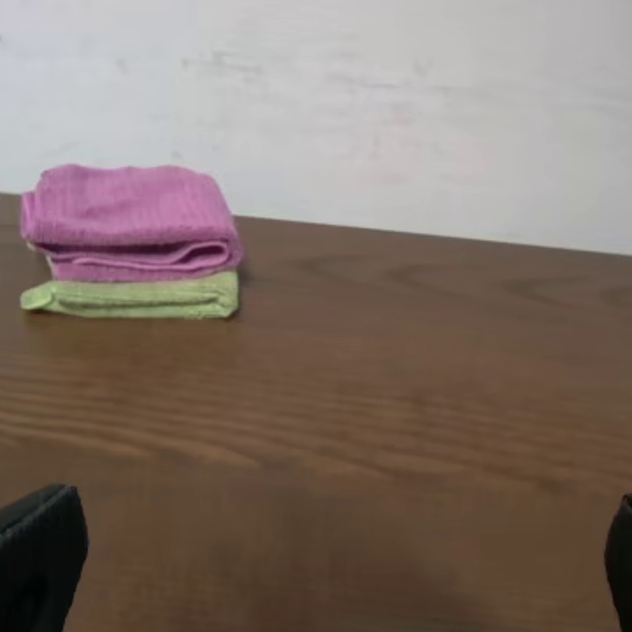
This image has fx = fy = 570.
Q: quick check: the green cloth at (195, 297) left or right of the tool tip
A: Left, judging by the image.
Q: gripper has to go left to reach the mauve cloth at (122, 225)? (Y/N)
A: Y
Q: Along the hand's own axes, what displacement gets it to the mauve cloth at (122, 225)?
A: It's 163 mm left, 52 mm down and 335 mm forward.
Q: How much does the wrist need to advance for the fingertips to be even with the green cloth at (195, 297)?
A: 321 mm ahead.
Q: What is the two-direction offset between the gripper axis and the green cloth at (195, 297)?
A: Aligning the claw with the green cloth at (195, 297) in the tool frame takes 111 mm left and 104 mm down.
